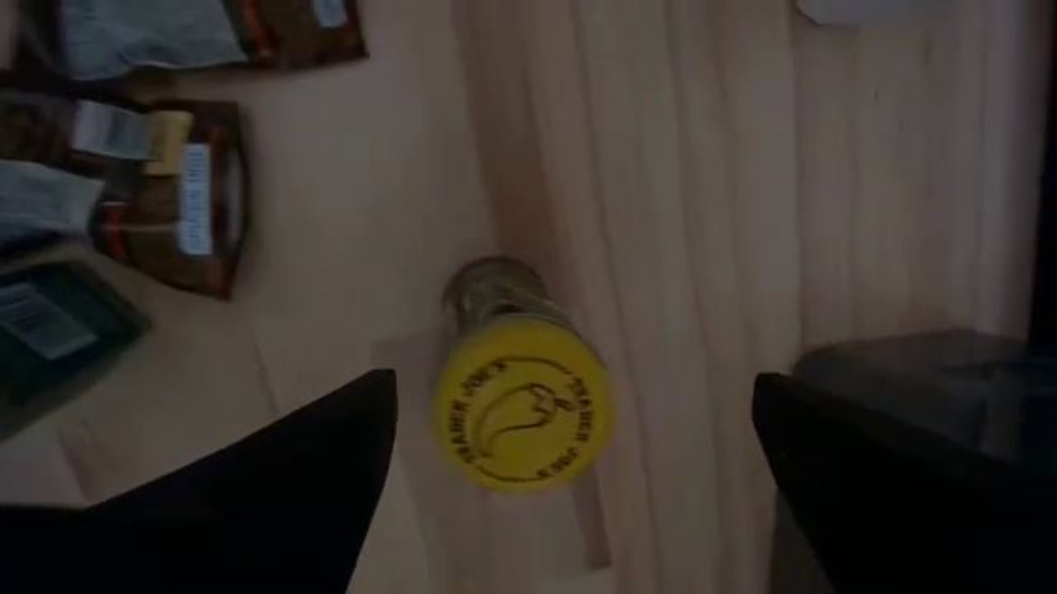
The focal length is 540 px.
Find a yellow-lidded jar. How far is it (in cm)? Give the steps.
Pixel: (521, 405)
Edges: (440, 372), (606, 372)
Size in the image = 606 - 440 = 166 px
Physical size ≈ 4.0 cm
Depth = focal length * physical size / size in the image = 540 * 4.0 / 166 = 13.0 cm
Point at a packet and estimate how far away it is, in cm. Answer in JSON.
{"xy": [165, 182], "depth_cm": 19.4}
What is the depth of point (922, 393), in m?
0.258
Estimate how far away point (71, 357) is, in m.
0.182
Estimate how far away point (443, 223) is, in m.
0.232
